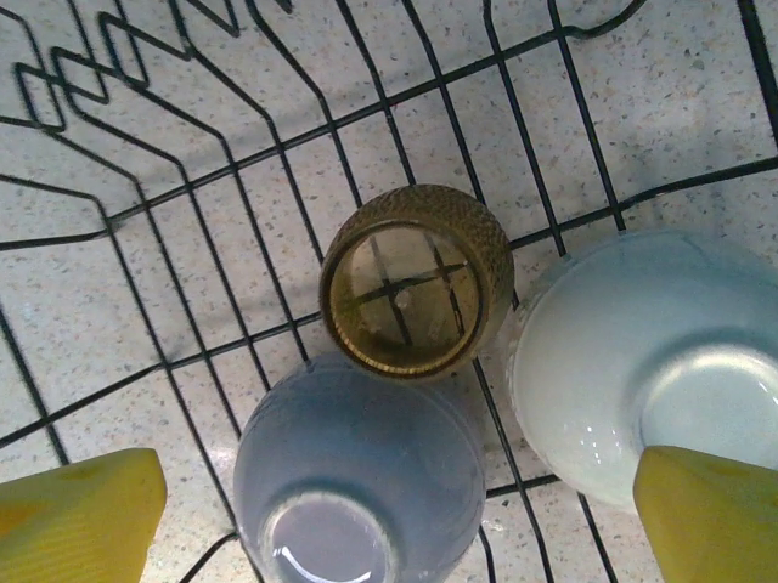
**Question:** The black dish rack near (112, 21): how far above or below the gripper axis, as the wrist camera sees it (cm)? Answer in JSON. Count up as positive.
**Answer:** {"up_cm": 9.2}

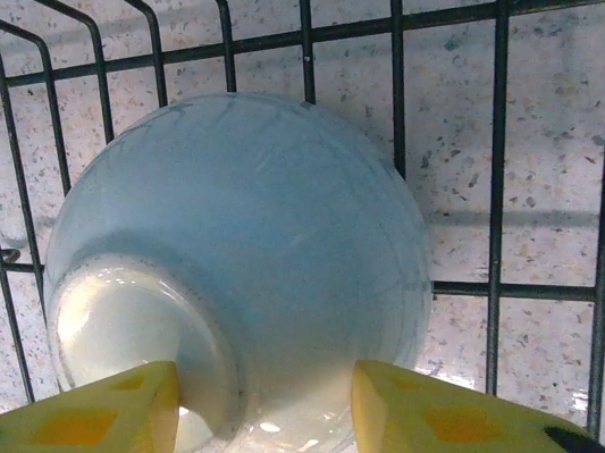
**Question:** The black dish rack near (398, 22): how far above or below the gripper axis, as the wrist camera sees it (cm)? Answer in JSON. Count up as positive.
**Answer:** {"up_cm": 6.6}

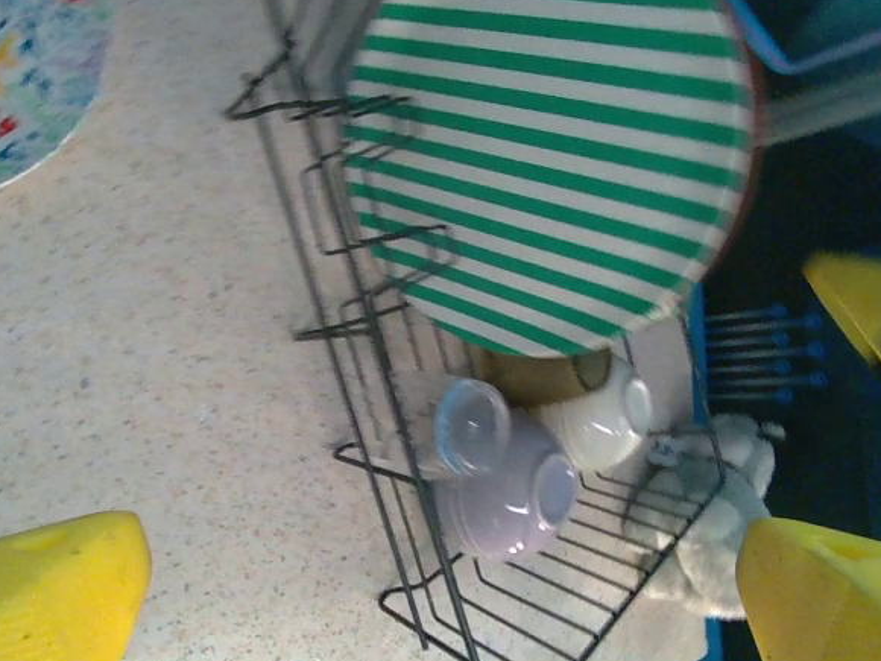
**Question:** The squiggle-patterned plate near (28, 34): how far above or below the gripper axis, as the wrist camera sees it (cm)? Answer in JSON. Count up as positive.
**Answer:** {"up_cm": 7.2}

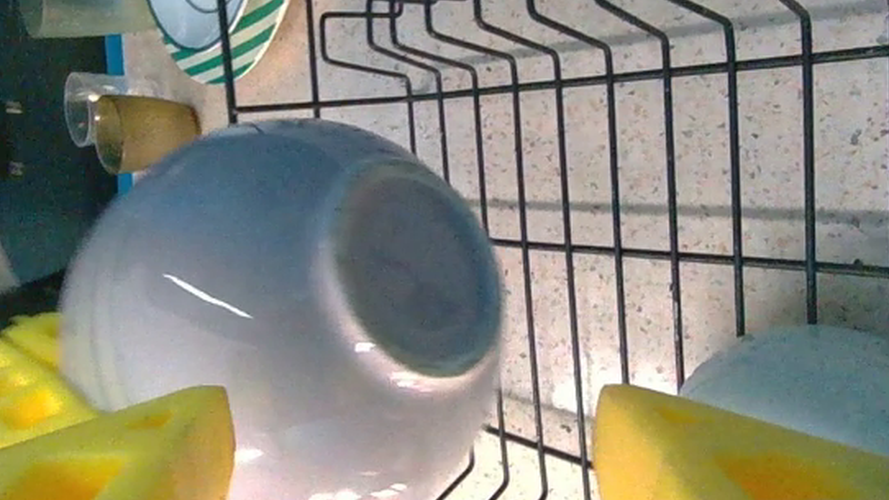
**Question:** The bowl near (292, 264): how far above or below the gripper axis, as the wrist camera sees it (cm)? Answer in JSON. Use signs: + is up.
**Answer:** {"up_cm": 0.3}

